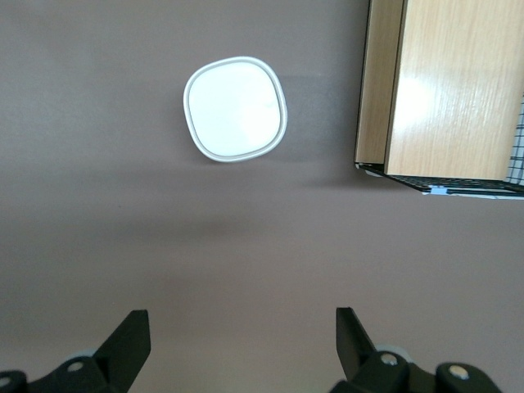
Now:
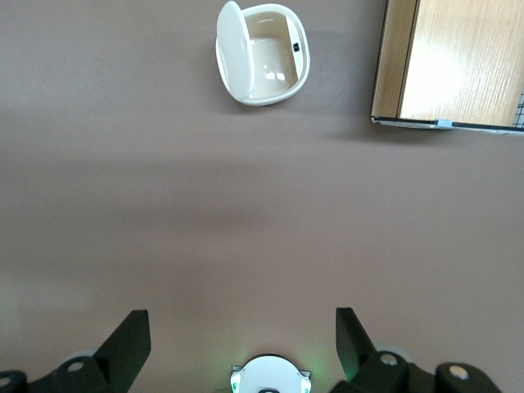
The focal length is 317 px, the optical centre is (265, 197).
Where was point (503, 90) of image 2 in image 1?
[494, 142]
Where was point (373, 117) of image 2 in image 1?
[358, 164]
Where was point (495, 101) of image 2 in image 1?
[487, 154]
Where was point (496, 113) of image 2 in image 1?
[489, 166]
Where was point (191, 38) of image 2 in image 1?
[159, 85]
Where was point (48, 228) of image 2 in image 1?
[5, 294]
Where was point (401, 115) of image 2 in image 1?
[388, 171]
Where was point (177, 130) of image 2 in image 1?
[147, 183]
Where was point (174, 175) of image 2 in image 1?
[147, 231]
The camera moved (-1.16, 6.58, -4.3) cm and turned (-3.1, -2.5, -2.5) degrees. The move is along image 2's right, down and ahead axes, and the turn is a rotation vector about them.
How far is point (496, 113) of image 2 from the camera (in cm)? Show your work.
Same point in image 1: (489, 166)
Lens distortion: small
Without the rotation = (489, 166) rotated by (3.1, 2.5, 2.5) degrees = (513, 158)
Shift in y = 158 - 113 = 45 px
Pixels from centre = 158 - 197 = -39 px
Depth = (focal length · move down - pixels from centre · move ahead) / shift = (317 · 6.58 - (-39) · (-4.3)) / 45 = (2085.86 - 167.7) / 45 = 1918.16 / 45 = 42.6 cm
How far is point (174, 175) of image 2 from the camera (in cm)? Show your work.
Same point in image 1: (147, 231)
Lens distortion: small
Without the rotation = (147, 231) rotated by (3.1, 2.5, 2.5) degrees = (162, 209)
Shift in y = 209 - 175 = 34 px
Pixels from centre = 209 - 197 = 12 px
Depth = (focal length · move down - pixels from centre · move ahead) / shift = (317 · 6.58 - 12 · (-4.3)) / 34 = (2085.86 - (-51.6)) / 34 = 2137.46 / 34 = 62.9 cm
